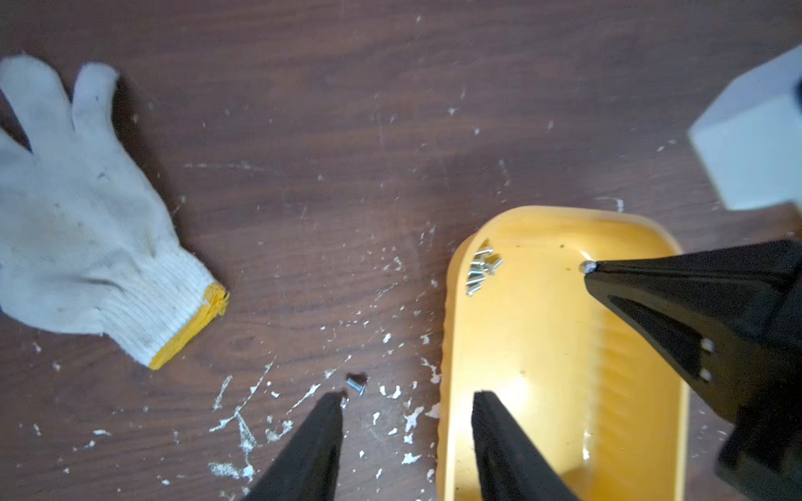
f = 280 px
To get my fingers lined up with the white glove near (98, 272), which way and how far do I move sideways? left: 20.5 cm
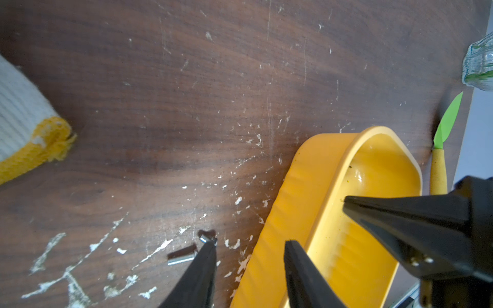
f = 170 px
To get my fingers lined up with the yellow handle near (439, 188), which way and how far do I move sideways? right: 37.7 cm
